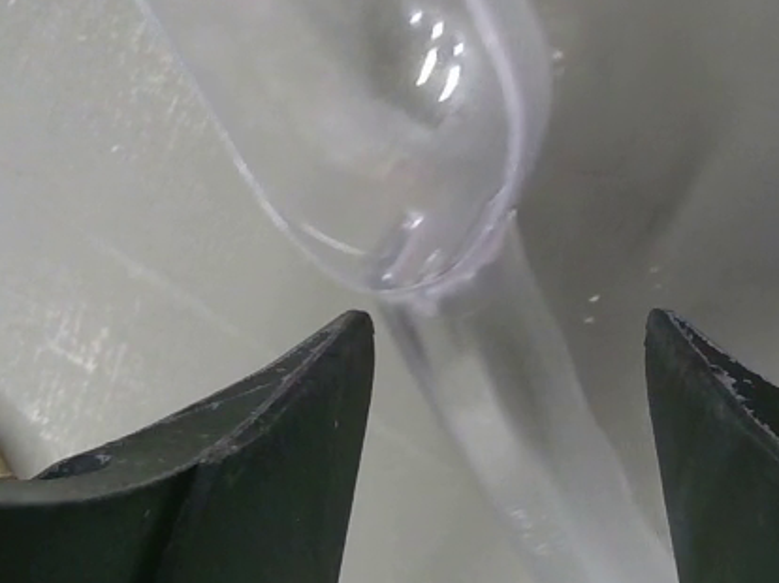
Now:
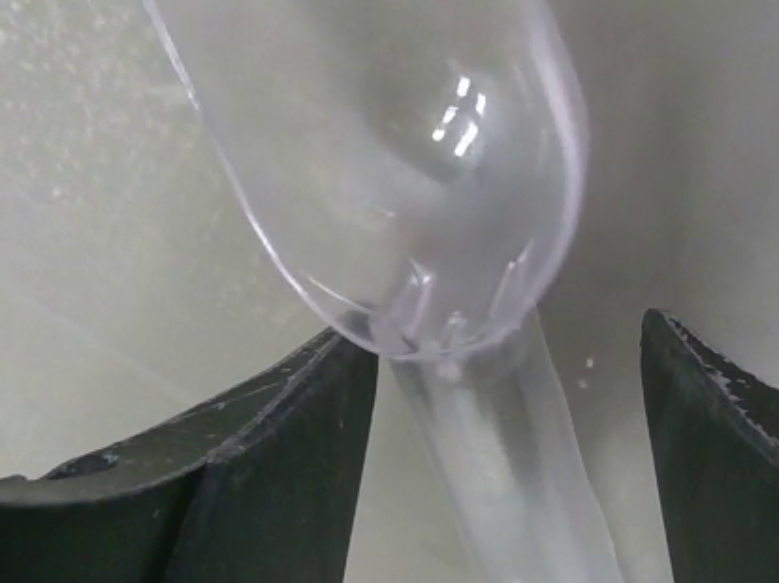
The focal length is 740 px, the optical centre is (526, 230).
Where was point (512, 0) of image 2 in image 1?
out of view
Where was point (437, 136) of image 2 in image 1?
[420, 82]
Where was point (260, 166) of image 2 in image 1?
[274, 115]
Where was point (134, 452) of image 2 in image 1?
on the gripper
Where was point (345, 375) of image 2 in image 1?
on the gripper
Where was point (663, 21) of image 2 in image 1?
out of view
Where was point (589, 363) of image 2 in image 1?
[593, 299]
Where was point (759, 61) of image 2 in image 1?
out of view
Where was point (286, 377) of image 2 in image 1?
on the gripper
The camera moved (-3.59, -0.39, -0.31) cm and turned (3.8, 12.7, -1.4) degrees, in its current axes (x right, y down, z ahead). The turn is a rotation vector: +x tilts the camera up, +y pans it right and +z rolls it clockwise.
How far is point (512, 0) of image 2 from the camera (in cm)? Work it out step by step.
Same point in image 1: out of view, so can't triangulate
Depth by eye ≈ 14.6 cm
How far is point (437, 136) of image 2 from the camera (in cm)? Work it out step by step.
Same point in image 1: (420, 82)
Lens distortion: small
With the camera's turn undone = (420, 82) rotated by (-3.8, -12.7, 1.4) degrees = (250, 121)
Disparity in x = 250 - 437 = -187 px
Pixels from centre = 250 - 526 = -276 px
Depth = (focal length · move right - pixels from centre · move ahead) / disparity = (740 · (-3.59) - (-276) · (-0.31)) / (-187) = (-2656.6 - 85.56) / (-187) = -2742.16 / (-187) = 14.7 cm
